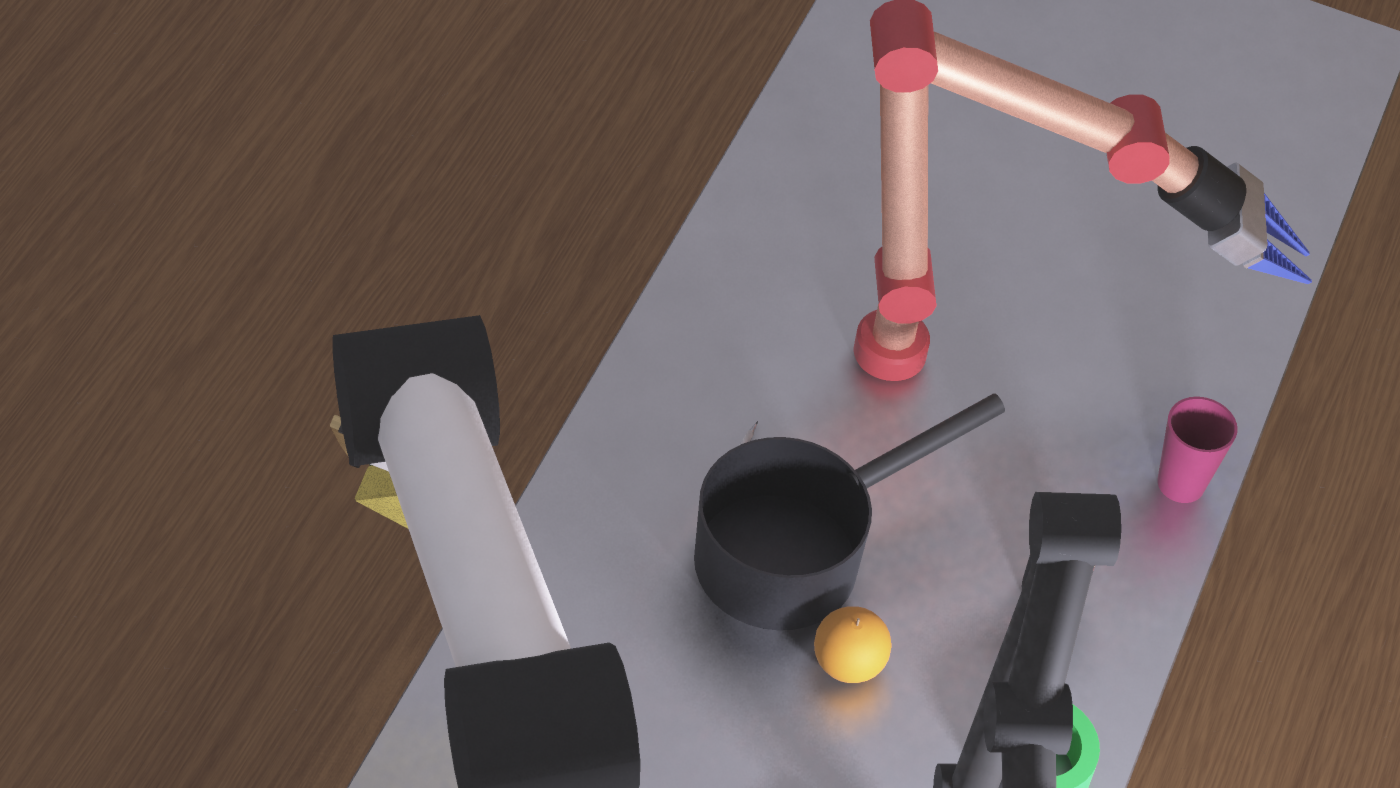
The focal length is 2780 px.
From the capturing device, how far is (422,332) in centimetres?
214.2

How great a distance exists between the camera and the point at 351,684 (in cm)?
367.6

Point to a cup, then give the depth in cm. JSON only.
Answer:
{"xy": [1194, 447], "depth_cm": 280.0}

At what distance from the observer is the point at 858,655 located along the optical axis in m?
2.664

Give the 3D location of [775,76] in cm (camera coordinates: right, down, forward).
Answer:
(8.7, -36.7, 322.0)

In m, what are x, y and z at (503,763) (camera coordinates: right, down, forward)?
(-0.129, 0.242, 1.823)

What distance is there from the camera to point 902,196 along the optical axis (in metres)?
2.745

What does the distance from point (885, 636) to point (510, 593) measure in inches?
32.26

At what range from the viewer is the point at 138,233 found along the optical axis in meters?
4.129

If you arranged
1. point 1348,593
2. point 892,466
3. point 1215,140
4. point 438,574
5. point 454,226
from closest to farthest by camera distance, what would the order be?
point 438,574
point 892,466
point 1215,140
point 1348,593
point 454,226

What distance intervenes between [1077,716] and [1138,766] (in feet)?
3.551

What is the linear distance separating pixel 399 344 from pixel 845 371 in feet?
2.988

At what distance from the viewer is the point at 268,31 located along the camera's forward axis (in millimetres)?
4410

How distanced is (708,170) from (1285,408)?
946 millimetres

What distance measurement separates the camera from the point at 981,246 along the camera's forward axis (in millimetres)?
3082

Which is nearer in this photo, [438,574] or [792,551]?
[438,574]

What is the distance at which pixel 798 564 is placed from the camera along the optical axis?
2791mm

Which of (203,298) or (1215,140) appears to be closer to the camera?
(1215,140)
